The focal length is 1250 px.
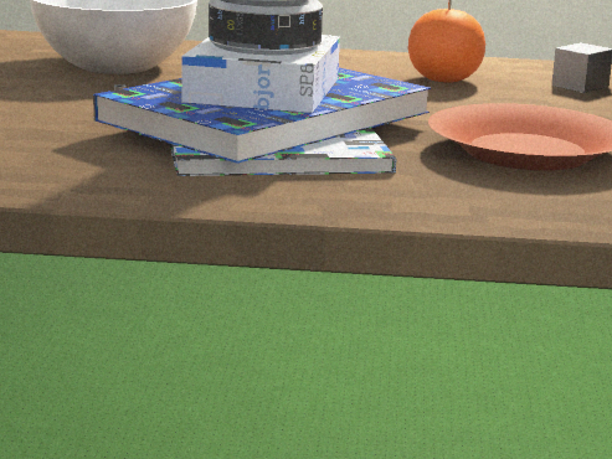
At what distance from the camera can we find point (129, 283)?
7.607 feet

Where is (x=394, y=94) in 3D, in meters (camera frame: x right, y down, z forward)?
(0.068, -0.104, 0.966)

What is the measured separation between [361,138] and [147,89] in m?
0.168

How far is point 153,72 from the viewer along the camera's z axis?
115.8cm

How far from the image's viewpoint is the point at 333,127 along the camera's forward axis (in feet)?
3.006

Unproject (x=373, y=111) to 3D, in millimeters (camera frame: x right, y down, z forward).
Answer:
(51, -90, 947)

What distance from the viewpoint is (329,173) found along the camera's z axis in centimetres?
87.1

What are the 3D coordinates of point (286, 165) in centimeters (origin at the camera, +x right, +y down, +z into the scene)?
(-1.4, -4.4, 86.6)

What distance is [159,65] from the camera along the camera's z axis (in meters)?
1.189

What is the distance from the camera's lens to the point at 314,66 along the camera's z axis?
891 mm

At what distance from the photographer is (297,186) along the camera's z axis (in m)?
0.840

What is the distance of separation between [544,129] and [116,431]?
997 millimetres

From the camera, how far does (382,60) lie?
1.252 metres

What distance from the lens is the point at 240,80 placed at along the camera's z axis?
2.956ft
